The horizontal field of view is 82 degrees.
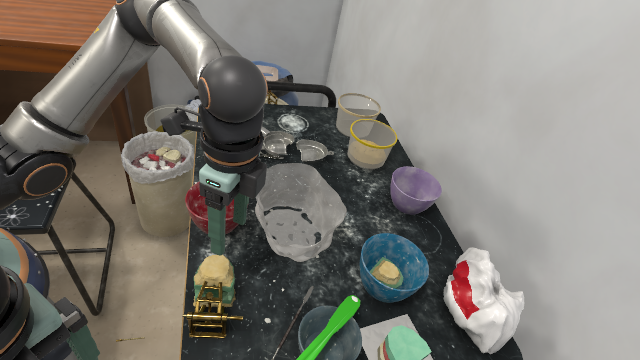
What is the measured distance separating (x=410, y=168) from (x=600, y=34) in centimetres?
44.1

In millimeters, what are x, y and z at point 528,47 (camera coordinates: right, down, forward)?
(433, -275, 766)

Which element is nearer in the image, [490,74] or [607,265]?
[607,265]

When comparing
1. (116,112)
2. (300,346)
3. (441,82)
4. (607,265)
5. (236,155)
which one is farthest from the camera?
(116,112)

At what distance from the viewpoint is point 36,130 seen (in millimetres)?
521

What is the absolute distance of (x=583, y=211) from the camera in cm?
65.1

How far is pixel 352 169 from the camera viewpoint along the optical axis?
97.9 cm

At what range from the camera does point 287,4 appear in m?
1.862

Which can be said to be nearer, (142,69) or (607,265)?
(607,265)

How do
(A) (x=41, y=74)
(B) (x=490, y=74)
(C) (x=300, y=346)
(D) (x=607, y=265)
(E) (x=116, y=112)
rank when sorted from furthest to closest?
1. (A) (x=41, y=74)
2. (E) (x=116, y=112)
3. (B) (x=490, y=74)
4. (D) (x=607, y=265)
5. (C) (x=300, y=346)

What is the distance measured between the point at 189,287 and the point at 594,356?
0.708 meters

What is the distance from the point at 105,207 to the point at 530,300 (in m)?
1.740

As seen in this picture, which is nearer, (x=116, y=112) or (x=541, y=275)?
(x=541, y=275)

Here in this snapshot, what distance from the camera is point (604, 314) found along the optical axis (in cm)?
61.5

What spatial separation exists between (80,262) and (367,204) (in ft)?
4.209

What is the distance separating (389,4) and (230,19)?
2.837 ft

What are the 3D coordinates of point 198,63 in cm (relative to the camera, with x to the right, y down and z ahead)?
(-12.4, -11.9, 37.8)

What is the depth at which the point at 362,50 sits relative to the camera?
5.415ft

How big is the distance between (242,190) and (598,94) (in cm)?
61.3

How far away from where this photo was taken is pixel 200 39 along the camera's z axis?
0.398 meters

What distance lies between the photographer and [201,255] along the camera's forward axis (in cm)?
70.0

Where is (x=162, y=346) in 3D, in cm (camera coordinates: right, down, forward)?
(-56.4, 59.7, 132.2)

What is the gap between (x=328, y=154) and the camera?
3.296ft
